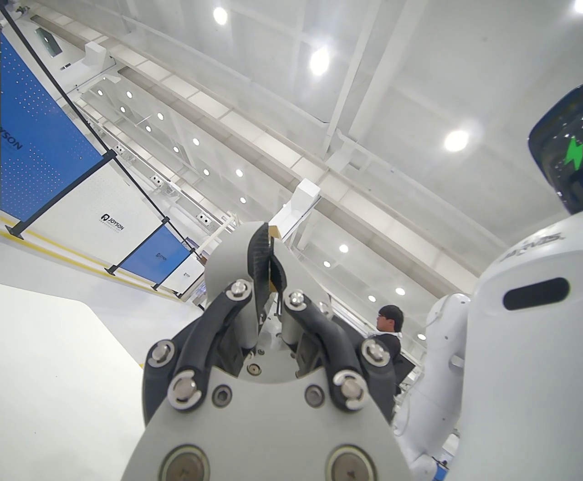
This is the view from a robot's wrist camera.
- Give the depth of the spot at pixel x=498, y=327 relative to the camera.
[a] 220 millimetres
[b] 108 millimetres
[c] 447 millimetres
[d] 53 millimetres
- [a]
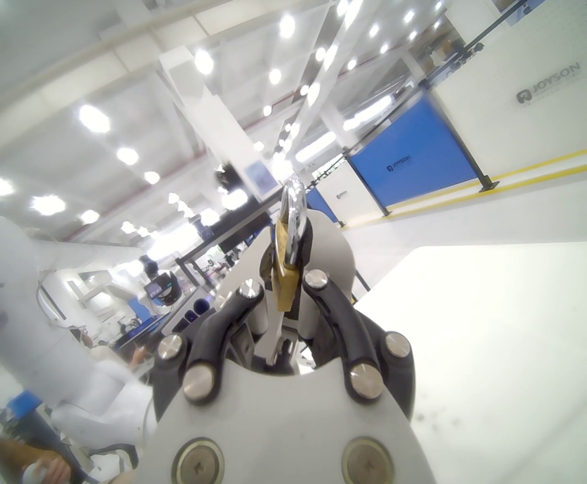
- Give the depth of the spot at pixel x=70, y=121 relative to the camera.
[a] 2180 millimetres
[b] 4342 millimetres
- [a]
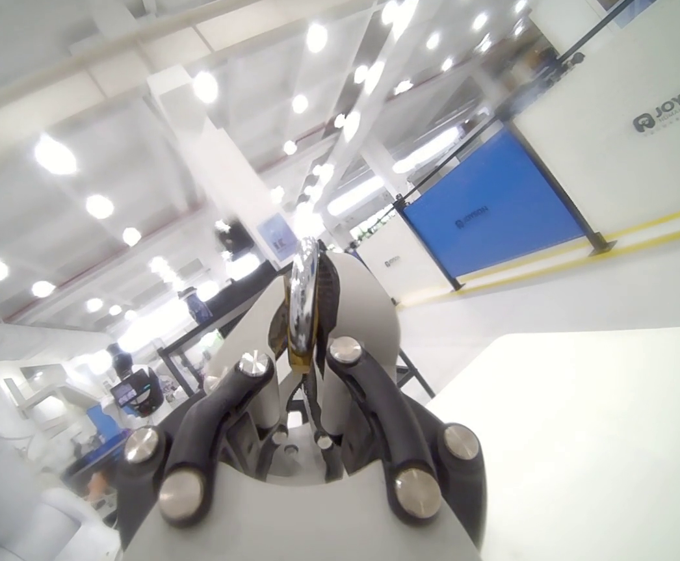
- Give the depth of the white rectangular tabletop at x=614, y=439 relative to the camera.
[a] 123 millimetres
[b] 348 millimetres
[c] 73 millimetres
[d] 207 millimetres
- [b]
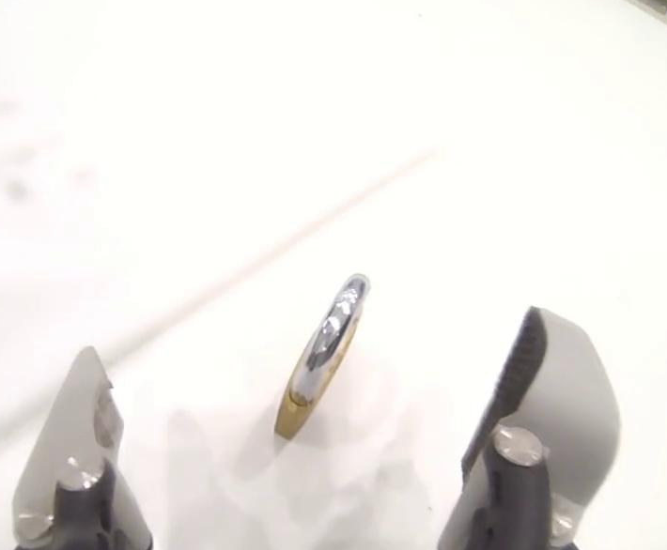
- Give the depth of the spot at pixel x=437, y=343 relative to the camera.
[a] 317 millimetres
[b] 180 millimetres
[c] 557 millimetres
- [b]
